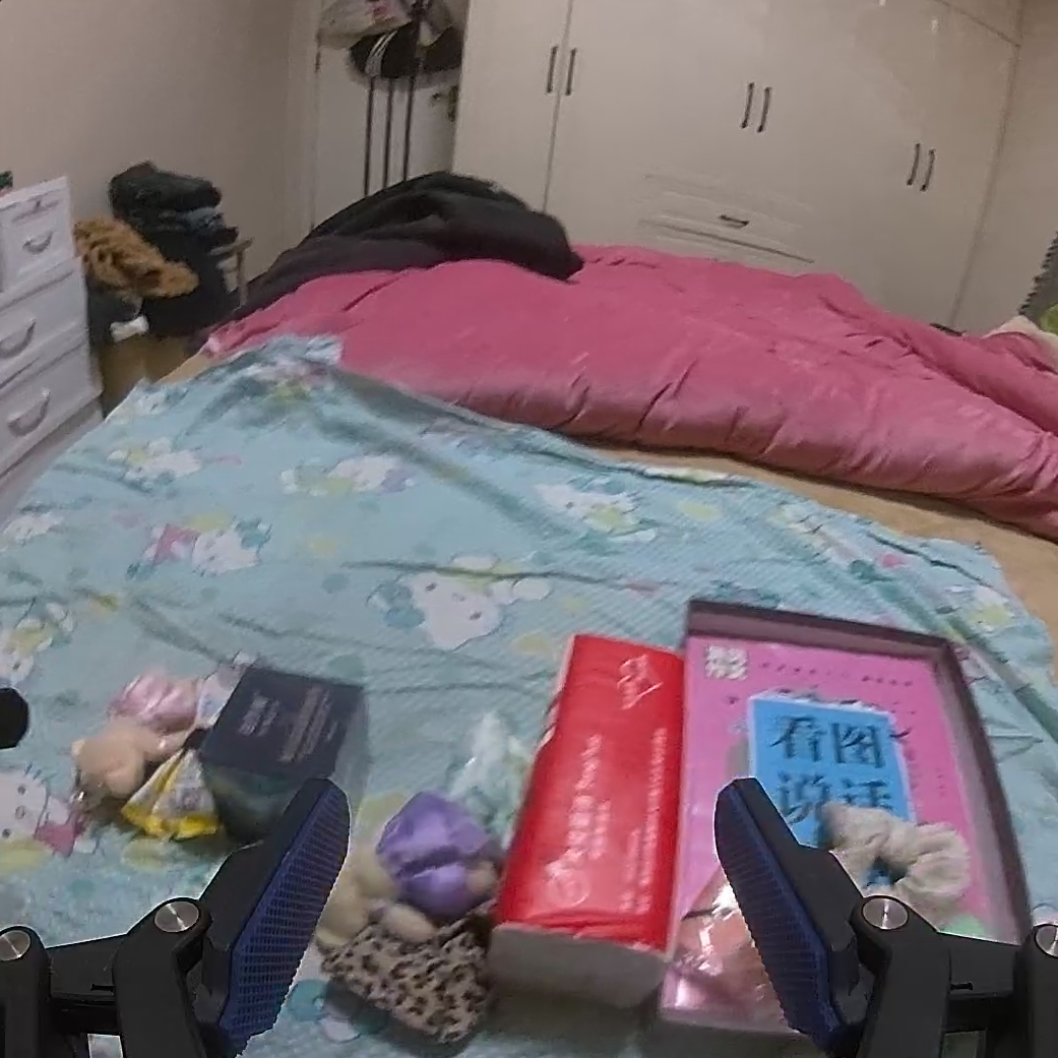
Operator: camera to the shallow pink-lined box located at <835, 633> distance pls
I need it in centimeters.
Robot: Approx. 44.7cm.
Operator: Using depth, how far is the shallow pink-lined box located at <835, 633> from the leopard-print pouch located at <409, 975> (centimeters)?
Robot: Approx. 38.1cm.
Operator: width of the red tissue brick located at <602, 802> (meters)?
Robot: Approx. 0.069m.
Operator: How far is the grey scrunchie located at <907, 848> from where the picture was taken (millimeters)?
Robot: Approx. 299mm.
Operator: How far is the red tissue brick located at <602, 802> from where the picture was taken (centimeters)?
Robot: Approx. 26.8cm.
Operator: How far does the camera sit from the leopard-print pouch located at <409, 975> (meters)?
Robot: Approx. 0.250m.
